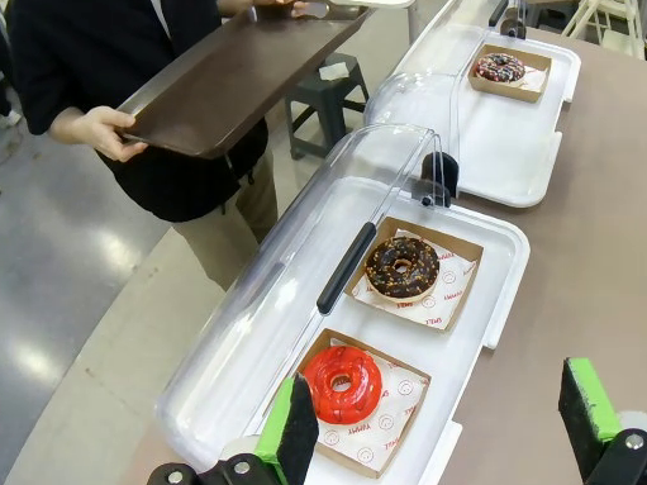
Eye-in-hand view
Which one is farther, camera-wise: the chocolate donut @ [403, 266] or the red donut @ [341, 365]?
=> The chocolate donut is farther.
